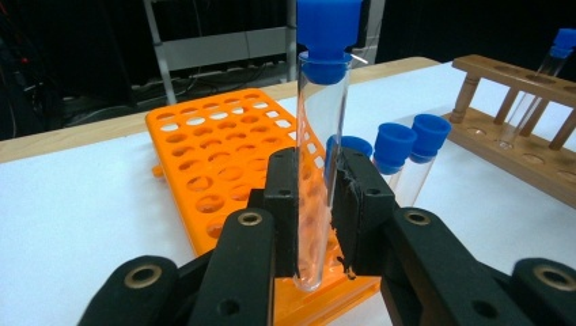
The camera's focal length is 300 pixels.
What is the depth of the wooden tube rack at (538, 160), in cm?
27.6
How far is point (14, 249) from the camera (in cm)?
21.8
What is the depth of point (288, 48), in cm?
175.6
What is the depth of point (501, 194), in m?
0.266
